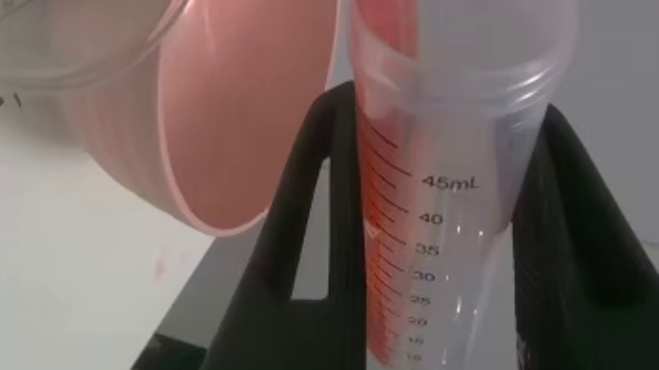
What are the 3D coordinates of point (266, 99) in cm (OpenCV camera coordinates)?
(-2.9, -4.1, 29.8)

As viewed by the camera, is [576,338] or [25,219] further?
[25,219]

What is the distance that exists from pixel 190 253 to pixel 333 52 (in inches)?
5.97

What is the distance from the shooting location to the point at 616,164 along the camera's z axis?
0.360 metres

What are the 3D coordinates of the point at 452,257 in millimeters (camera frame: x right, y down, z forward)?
(24, 14, 118)

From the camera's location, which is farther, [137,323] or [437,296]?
[137,323]

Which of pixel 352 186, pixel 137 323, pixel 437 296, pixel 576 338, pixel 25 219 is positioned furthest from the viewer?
pixel 137 323

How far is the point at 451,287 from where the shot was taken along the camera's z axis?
0.411 feet

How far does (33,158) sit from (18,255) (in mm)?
37

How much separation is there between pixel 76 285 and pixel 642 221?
1.086ft

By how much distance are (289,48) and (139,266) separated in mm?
134

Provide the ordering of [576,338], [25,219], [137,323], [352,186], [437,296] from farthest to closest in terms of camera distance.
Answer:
[137,323] → [25,219] → [437,296] → [352,186] → [576,338]

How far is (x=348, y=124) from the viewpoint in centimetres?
11.6

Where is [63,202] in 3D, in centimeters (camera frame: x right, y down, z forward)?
(-10.6, 0.6, 25.9)

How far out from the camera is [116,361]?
32.5 cm

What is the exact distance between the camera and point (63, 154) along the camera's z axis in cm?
25.1

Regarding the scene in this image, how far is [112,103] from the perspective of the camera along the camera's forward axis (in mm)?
186

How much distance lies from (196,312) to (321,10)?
49.8 centimetres

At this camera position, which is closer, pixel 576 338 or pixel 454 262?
pixel 576 338

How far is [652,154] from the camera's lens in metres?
0.347

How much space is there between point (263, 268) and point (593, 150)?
0.321m

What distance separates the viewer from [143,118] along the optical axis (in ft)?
0.591

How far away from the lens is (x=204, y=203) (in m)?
0.252
